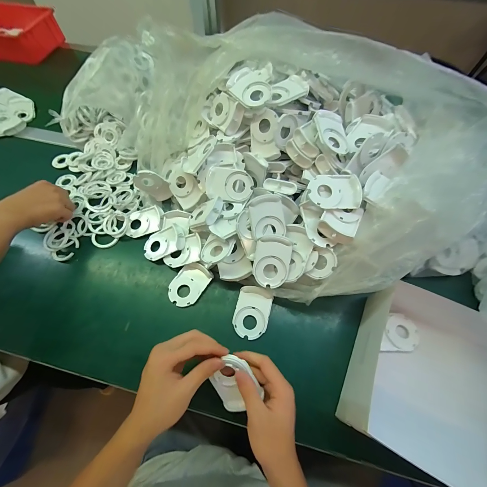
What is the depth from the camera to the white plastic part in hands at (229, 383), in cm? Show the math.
Edges: (235, 355), (261, 399)
Actual size across the line of sight ≈ 6.5 cm
Apparent size = √((261 - 235)² + (399 - 355)²) = 51 px
Focal length ≈ 230 px
Depth = focal length · actual size / apparent size = 230 · 6.5 / 51 = 29.3 cm
